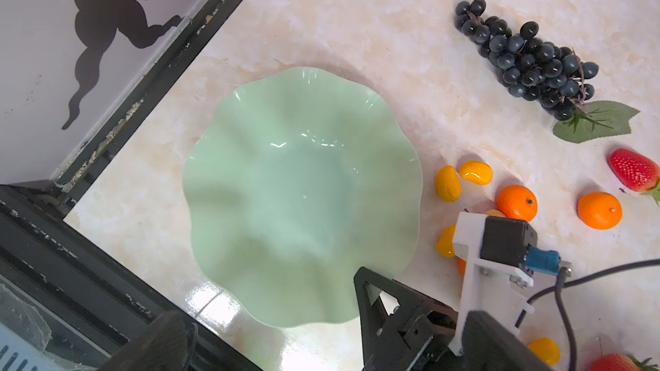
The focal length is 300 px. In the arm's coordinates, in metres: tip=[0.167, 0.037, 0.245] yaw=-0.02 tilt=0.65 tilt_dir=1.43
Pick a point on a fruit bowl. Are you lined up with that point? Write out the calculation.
Fruit bowl: pixel (303, 172)
Where the gripper would land if lowered vertically: (297, 253)
Error right in the image ≈ 0.006 m
Error up in the image ≈ 0.083 m
Image right, in the arm's axes = (cos(yaw), sin(yaw)) = (cos(-0.02), sin(-0.02)) = (1.000, -0.020)
Image up, in the arm's axes = (-sin(yaw), cos(yaw)) = (0.020, 1.000)
Move = error right × image right + error up × image up = 0.006 × (1.000, -0.020) + 0.083 × (0.020, 1.000) = (0.008, 0.083) m
Goal = tip + move = (0.167, 0.037) + (0.008, 0.083) = (0.175, 0.120) m
Distance to move = √(0.008² + 0.083²) = 0.083 m
Lined up (within 0.02 m)? 0.083 ≥ 0.02, so no
